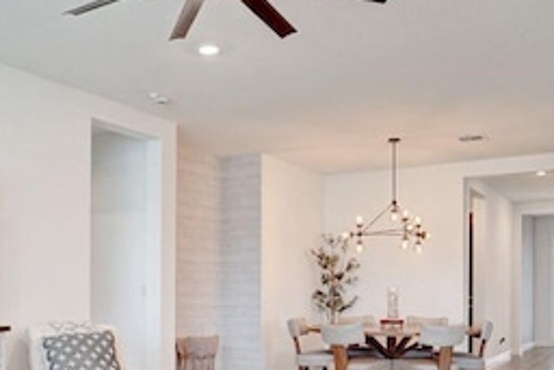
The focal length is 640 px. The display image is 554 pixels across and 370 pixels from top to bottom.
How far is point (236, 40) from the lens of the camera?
14.5 feet

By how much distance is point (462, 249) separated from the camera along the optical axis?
329 inches

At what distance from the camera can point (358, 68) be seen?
5.02 m

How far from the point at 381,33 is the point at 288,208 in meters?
4.37

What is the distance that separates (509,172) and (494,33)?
4273 millimetres

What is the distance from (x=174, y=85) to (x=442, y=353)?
136 inches

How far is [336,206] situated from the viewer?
9.37 m

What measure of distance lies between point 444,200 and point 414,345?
95.8 inches

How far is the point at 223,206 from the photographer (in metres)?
8.15

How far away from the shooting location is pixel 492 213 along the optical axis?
10.2 metres

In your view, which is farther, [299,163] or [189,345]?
[299,163]

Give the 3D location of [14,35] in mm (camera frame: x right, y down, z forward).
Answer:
(-1736, -956, 4250)

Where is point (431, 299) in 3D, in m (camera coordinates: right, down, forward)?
(2.02, 1.55, 8.49)

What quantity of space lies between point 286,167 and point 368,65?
3.63 metres

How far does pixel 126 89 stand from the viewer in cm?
540

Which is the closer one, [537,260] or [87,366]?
[87,366]

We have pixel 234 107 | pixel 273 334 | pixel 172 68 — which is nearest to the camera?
pixel 172 68

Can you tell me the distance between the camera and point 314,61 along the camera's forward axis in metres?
4.86

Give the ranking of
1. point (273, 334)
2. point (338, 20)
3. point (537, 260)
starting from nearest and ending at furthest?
1. point (338, 20)
2. point (273, 334)
3. point (537, 260)

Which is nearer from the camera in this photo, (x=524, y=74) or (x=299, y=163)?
(x=524, y=74)

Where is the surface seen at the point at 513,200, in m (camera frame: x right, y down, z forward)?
(4.02, 0.35, 11.48)

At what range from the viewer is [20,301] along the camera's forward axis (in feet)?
15.1

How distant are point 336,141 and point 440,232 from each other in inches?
84.1
